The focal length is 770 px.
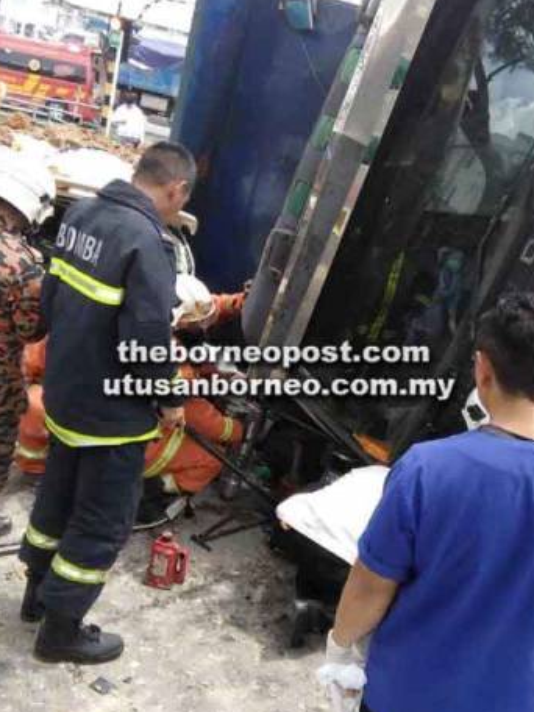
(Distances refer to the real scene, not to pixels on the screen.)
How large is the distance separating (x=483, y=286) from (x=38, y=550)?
1976 mm

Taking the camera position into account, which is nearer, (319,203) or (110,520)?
(110,520)

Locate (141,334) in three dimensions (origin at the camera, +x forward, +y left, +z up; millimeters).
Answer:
(2334, 378, 63)

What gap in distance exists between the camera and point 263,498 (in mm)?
3640

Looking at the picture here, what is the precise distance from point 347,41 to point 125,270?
303 cm

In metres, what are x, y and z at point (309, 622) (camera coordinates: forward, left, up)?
(2.89, -0.16, -1.00)

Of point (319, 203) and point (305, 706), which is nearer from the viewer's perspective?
point (305, 706)

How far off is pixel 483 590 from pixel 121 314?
1417 mm

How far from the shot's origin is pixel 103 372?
2.41 m

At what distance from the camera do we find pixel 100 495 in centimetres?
250

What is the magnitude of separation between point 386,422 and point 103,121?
14.8 meters

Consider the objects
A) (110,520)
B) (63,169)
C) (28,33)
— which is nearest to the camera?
(110,520)

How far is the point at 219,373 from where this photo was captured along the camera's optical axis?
391 cm

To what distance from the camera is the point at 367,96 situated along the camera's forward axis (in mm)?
3022

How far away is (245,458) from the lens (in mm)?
3820

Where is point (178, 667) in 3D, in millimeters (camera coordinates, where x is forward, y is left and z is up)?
(2682, 308, -1089)

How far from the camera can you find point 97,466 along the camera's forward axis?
249 cm

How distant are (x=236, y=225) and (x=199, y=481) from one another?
2.15 meters

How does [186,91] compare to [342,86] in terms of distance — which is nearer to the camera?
[342,86]

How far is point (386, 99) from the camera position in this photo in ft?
9.83

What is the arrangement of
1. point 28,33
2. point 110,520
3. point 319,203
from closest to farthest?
point 110,520
point 319,203
point 28,33

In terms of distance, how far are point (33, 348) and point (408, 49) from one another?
2003mm

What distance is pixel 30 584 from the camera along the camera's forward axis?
2.75 m
